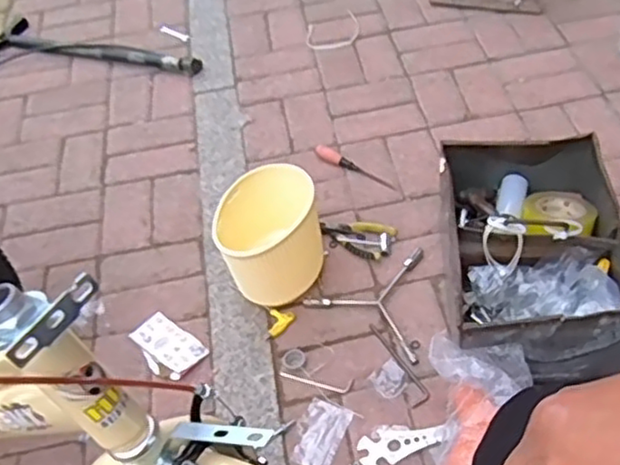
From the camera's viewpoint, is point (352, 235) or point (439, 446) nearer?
point (439, 446)

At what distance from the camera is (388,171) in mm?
1369

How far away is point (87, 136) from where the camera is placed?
1.54 metres

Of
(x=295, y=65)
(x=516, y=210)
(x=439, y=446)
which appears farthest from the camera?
(x=295, y=65)

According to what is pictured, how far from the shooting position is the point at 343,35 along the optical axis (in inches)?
67.00

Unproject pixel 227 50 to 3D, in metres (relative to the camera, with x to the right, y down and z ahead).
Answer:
(-0.190, -0.430, 1.710)

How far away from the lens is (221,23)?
1.78 metres

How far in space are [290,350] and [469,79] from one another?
78.9 centimetres

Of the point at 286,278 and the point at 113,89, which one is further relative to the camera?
the point at 113,89

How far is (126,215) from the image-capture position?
137.7cm

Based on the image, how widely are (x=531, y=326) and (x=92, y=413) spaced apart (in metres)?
0.64

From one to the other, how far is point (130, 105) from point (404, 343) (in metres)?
0.88

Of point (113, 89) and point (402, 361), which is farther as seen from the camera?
point (113, 89)

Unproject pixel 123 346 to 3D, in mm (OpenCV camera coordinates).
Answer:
(-308, 194, 1155)

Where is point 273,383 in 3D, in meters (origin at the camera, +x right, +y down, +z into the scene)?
(-0.058, 0.244, 1.077)

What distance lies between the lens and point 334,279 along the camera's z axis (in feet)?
4.00

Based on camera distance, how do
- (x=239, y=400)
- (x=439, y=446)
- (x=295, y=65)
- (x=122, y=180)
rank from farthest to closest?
(x=295, y=65) → (x=122, y=180) → (x=239, y=400) → (x=439, y=446)

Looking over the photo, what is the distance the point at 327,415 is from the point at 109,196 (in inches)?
26.44

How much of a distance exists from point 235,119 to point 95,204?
1.160 ft

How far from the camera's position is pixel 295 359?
1103 mm

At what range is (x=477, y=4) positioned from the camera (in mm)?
1697

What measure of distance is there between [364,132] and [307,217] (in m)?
0.34

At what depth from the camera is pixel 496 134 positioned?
1351 mm
